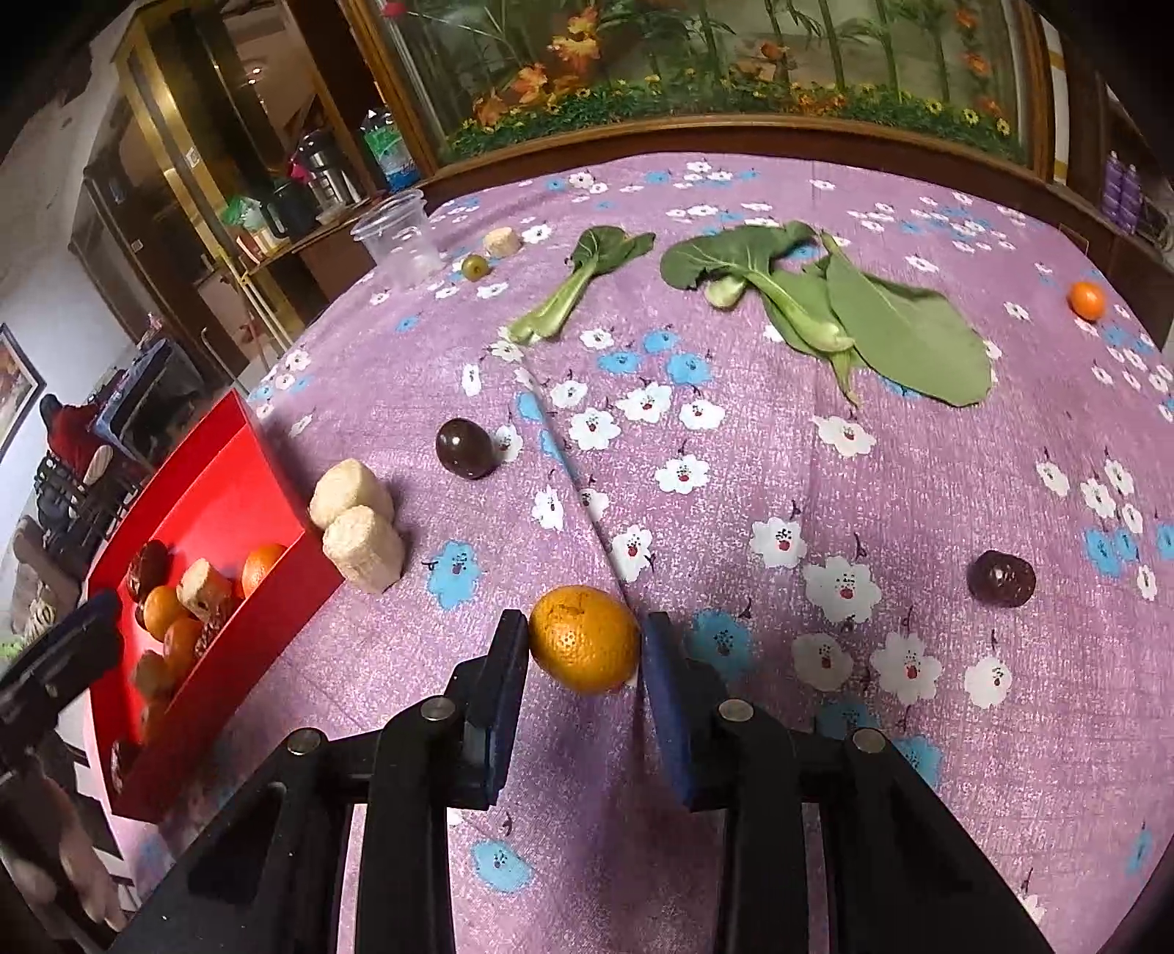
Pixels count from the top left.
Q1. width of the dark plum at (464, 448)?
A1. 3.1 centimetres.

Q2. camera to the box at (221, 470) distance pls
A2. 27.3 centimetres.

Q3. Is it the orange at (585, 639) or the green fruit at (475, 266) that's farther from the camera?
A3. The green fruit.

